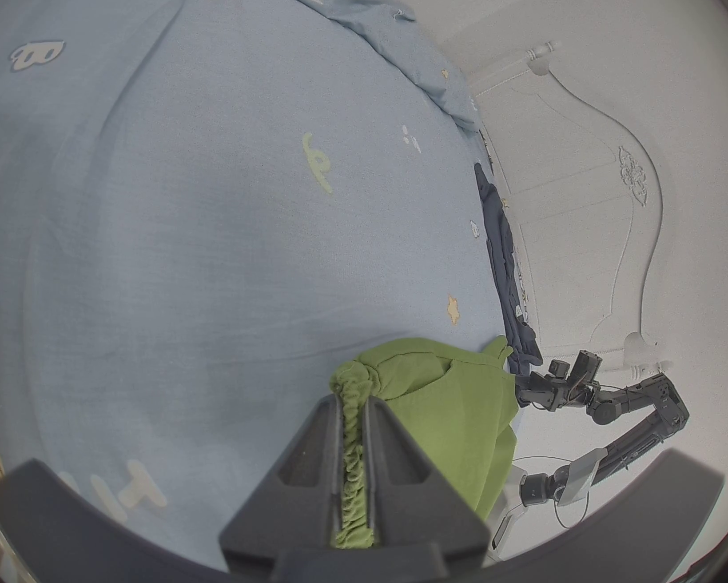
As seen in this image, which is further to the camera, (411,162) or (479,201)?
(479,201)

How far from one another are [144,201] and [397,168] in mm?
238

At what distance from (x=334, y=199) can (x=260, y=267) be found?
0.262ft

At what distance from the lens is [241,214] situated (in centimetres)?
11.1

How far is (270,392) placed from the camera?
11.0cm

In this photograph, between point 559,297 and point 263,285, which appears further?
point 559,297

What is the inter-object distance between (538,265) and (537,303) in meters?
0.148

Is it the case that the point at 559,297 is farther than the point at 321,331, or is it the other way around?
the point at 559,297

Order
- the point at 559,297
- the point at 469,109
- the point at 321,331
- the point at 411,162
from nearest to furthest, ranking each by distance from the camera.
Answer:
the point at 321,331, the point at 411,162, the point at 469,109, the point at 559,297

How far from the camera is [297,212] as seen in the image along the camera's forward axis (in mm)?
137

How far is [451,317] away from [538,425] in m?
0.817

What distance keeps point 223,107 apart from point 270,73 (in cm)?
6.7

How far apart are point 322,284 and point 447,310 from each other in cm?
18.1

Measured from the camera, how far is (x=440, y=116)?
0.450 metres

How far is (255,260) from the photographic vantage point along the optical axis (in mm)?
114

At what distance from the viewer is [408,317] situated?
0.686 ft

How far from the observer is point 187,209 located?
3.53 inches

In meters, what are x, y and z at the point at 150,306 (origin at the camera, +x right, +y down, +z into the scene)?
(-0.090, 0.008, 0.075)

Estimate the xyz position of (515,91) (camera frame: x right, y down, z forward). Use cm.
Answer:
(69.6, -87.3, 70.1)

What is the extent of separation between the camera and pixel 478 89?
814 mm

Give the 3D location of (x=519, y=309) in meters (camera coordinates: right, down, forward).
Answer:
(0.469, 0.058, 0.624)

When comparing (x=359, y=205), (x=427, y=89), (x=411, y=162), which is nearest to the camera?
(x=359, y=205)

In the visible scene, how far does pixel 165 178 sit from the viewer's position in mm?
81
